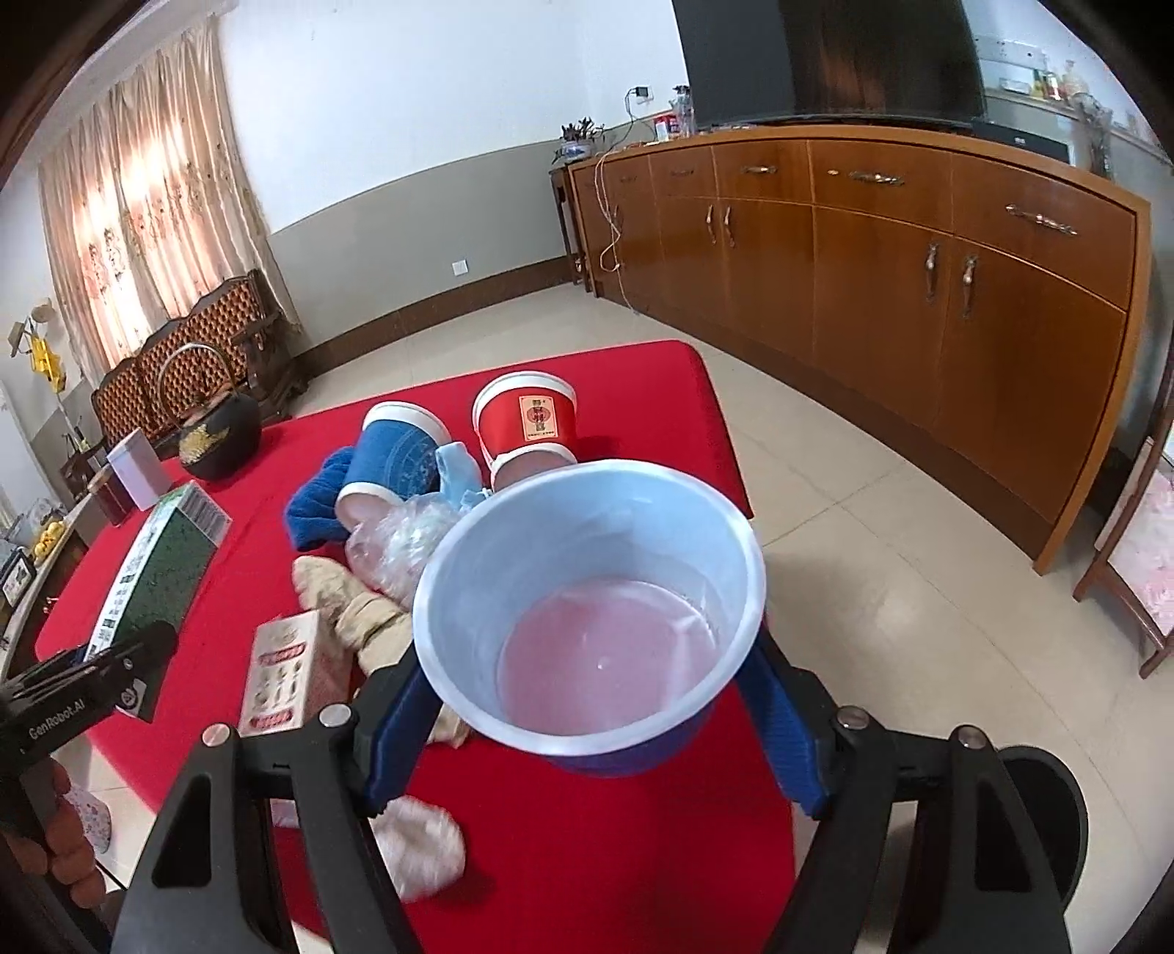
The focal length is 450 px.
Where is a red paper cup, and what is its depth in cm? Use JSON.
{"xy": [523, 415], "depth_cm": 27.2}
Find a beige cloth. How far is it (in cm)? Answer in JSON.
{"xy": [368, 621], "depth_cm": 19.4}
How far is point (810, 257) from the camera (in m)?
0.904
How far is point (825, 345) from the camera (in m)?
1.009
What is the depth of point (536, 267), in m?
2.557
